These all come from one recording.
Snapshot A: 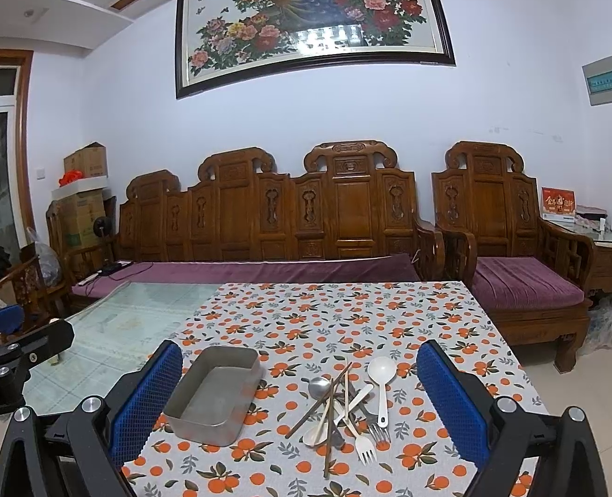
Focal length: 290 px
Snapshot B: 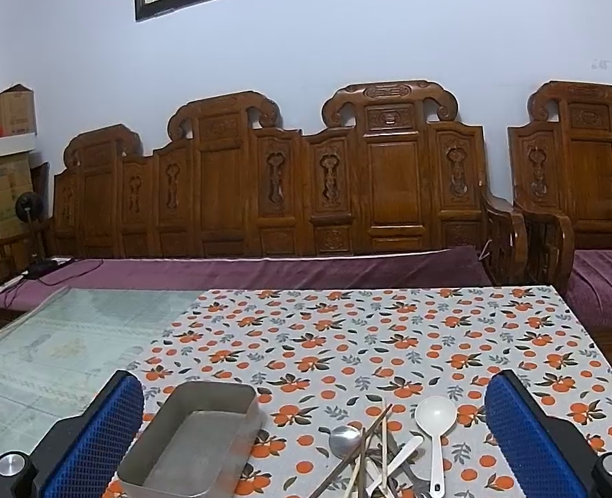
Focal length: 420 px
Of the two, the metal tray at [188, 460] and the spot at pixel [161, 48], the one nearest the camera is the metal tray at [188, 460].
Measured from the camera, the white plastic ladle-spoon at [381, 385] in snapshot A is 445 millimeters away.
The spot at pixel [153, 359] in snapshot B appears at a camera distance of 737 millimeters.
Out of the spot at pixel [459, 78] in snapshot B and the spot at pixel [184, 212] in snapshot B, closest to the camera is the spot at pixel [459, 78] in snapshot B.
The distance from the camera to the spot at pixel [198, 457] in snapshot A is 328 millimeters.
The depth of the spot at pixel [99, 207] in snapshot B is 1911 millimeters.
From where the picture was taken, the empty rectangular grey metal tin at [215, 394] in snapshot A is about 471 millimeters away.
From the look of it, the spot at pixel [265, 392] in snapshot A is 479 millimeters from the camera.
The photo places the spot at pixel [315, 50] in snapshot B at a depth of 1561 millimeters.
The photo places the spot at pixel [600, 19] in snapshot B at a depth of 1208 millimeters.
